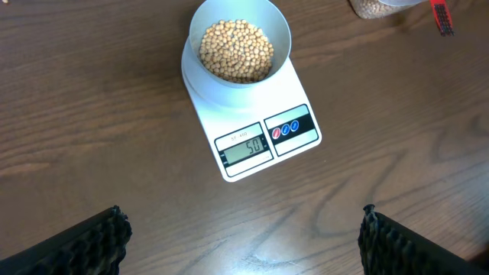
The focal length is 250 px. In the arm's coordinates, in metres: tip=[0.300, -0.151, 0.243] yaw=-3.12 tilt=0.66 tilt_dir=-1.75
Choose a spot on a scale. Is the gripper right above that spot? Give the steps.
Scale: pixel (257, 118)
Where the gripper would land: (218, 196)
Offset right in the picture ≈ 0.048 m
Offset up in the picture ≈ 0.106 m
Picture right, in the arm's axes = (cos(yaw), sin(yaw)) = (cos(-3.12), sin(-3.12)) = (-1.000, -0.022)
Picture up, in the arm's axes = (-sin(yaw), cos(yaw)) = (0.022, -1.000)
Move = offset right × picture right + offset up × picture up = 0.048 × (-1.000, -0.022) + 0.106 × (0.022, -1.000) = (-0.046, -0.107) m
Goal = tip + move = (0.300, -0.151) + (-0.046, -0.107) = (0.254, -0.258) m
Distance to move = √((-0.046)² + (-0.107)²) = 0.116 m
Lined up (within 0.02 m)? 0.116 ≥ 0.02, so no
